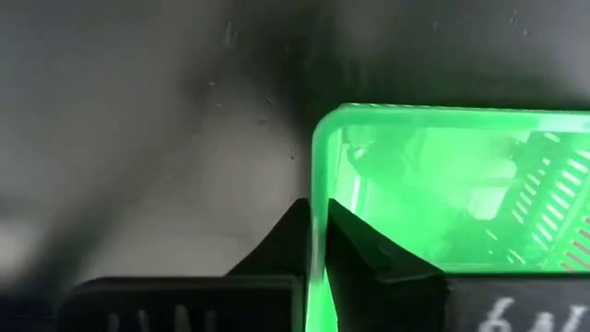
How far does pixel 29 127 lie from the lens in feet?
0.413

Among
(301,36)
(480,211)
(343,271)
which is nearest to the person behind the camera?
(343,271)

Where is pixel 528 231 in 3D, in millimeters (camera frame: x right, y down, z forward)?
(111, 31, 140)

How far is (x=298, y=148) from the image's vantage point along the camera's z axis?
0.419 ft

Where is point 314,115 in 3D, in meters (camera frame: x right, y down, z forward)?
(0.009, -0.021, 0.121)

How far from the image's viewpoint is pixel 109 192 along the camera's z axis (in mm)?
139

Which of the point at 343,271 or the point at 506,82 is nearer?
the point at 343,271

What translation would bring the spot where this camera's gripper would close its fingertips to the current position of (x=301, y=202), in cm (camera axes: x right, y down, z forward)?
(-0.8, -0.7, -0.7)

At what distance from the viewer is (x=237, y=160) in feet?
0.429

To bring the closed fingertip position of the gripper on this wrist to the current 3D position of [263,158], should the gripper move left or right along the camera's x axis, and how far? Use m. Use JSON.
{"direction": "left", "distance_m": 0.023}

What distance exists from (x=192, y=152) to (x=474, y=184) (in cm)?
12.3

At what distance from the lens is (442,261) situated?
147mm

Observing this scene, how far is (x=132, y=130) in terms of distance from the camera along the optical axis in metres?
0.125

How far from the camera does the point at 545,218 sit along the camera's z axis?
0.136 meters

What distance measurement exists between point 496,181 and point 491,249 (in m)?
0.038

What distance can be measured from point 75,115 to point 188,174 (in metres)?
0.051

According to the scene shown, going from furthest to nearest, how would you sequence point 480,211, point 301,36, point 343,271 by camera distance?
point 480,211, point 301,36, point 343,271

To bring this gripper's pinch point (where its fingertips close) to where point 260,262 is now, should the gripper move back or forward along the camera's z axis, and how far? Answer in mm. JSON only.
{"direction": "back", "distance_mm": 46}

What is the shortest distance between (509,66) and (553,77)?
0.018m

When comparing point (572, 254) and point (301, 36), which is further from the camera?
point (572, 254)

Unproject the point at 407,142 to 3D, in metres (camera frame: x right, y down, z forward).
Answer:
(0.047, -0.010, 0.122)

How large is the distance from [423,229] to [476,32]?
84 mm

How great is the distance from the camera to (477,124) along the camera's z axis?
115 millimetres

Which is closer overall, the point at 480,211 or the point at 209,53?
the point at 209,53

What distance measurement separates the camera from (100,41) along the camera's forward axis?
0.111 metres

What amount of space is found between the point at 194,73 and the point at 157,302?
0.097m

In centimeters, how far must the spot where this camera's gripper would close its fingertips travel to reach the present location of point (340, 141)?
3.3
